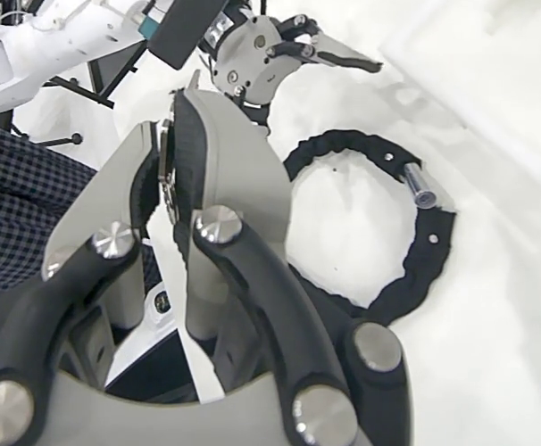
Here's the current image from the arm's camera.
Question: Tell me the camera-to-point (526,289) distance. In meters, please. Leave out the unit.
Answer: 0.388

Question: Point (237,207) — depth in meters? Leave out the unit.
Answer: 0.099

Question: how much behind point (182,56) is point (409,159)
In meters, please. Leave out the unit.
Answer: 0.155

